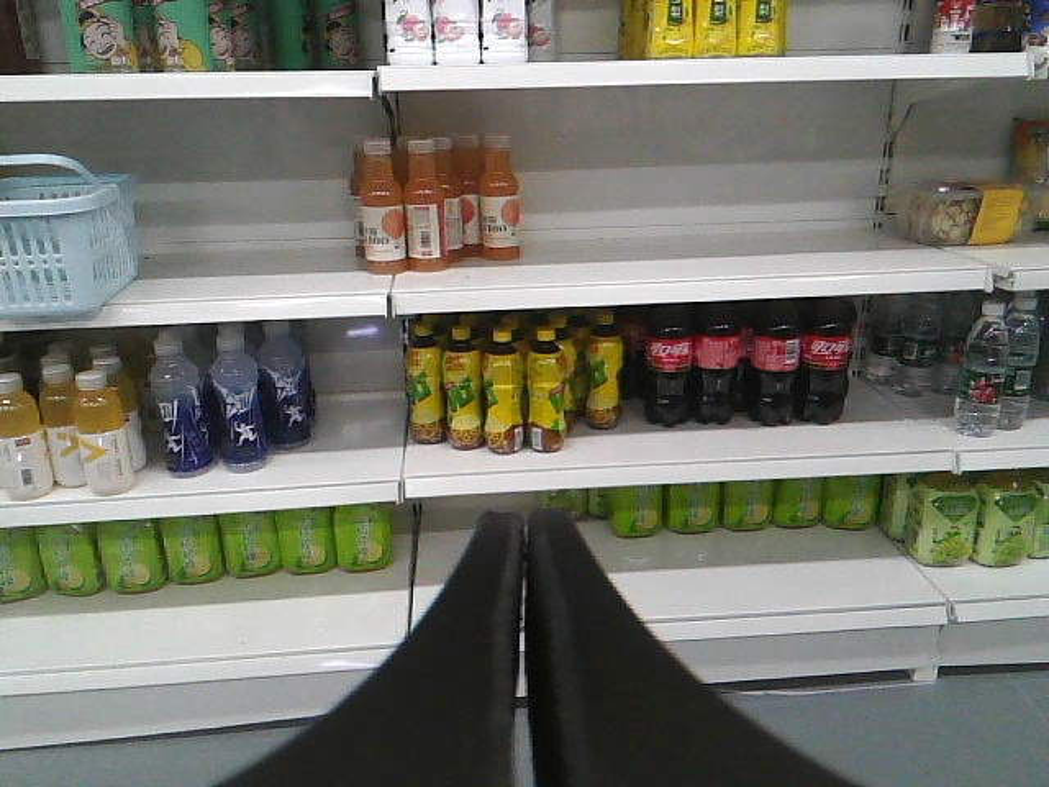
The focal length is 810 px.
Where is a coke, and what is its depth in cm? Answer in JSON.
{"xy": [667, 343], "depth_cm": 135.4}
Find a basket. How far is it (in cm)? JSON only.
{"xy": [68, 225], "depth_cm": 101.0}
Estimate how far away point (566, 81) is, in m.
1.054
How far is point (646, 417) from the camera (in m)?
1.429
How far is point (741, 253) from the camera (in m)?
1.344
